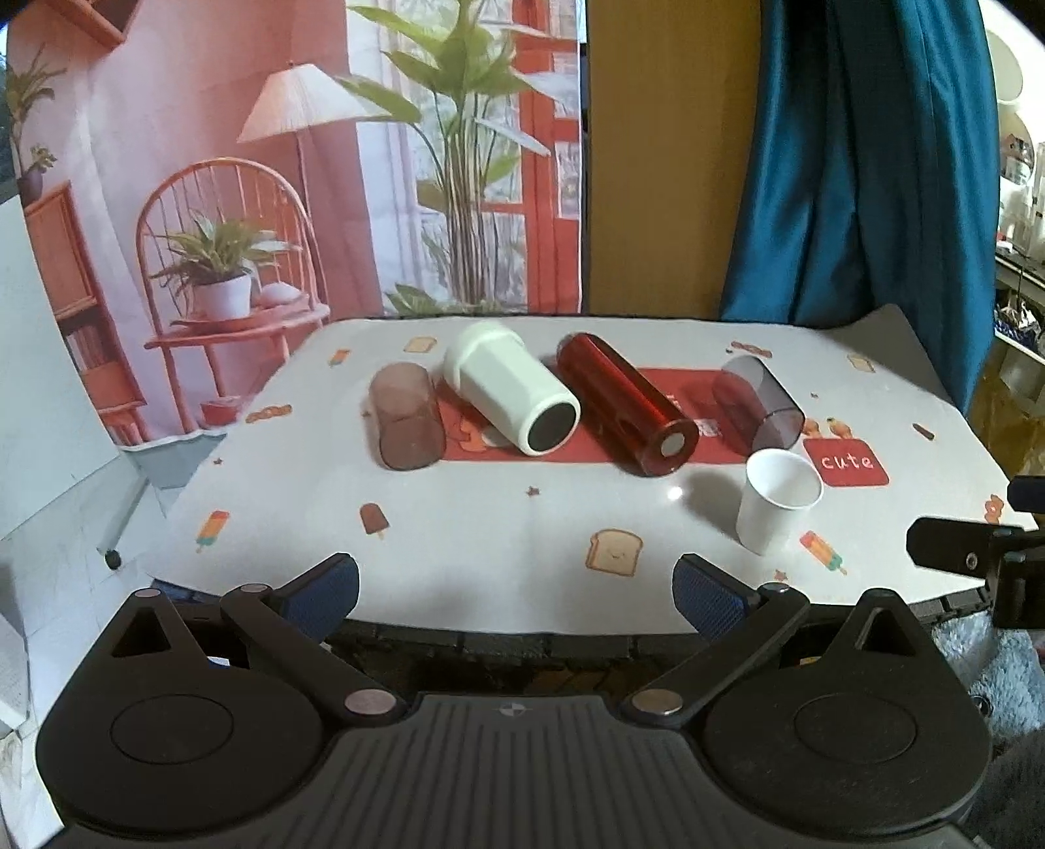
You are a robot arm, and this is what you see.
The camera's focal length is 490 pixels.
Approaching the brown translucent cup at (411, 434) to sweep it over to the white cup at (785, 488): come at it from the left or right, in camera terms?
Left
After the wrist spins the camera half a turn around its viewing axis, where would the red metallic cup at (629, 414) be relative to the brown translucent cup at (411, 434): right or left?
Left
